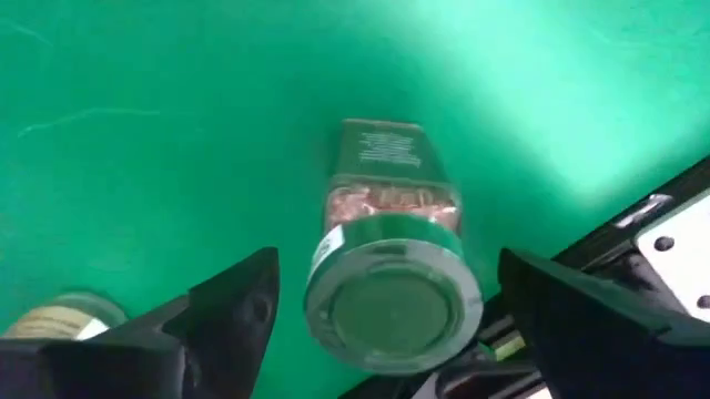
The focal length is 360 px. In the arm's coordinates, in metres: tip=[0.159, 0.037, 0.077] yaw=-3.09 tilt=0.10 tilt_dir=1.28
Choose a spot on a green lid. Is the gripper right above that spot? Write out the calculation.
Green lid: at (391, 297)
Where the gripper would land: (392, 262)
Gap right in the picture ≈ -0.002 m
Gap up in the picture ≈ 0.006 m (measured parallel to the ground, though from here the point appears below the landing spot)
Picture right, in the arm's axes = (cos(yaw), sin(yaw)) = (cos(-3.09), sin(-3.09)) = (-0.999, -0.052)
Picture up, in the arm's axes = (-sin(yaw), cos(yaw)) = (0.052, -0.999)
Move = gap right × picture right + gap up × picture up = -0.002 × (-0.999, -0.052) + 0.006 × (0.052, -0.999) = (0.002, -0.006) m
New position = tip + move = (0.159, 0.037) + (0.002, -0.006) = (0.161, 0.031) m
Distance to move = √(0.002² + (-0.006)²) = 0.006 m
Lined up (within 0.02 m)? 0.006 < 0.02, so yes
